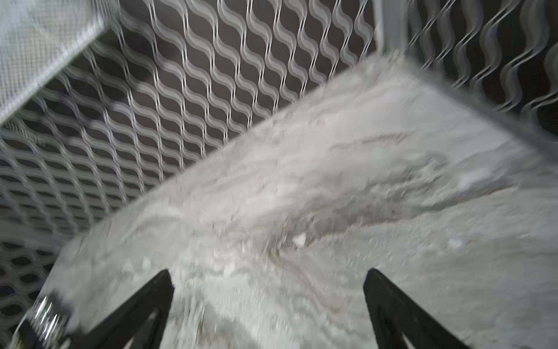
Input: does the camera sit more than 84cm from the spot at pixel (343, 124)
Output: No
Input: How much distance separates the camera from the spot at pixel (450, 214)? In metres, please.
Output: 0.229m
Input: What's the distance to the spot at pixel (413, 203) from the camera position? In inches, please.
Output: 10.0in
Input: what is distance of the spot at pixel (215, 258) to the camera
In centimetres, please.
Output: 35.4cm
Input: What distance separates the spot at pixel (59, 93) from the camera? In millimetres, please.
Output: 430mm
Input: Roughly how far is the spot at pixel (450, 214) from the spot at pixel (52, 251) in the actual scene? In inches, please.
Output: 43.6in
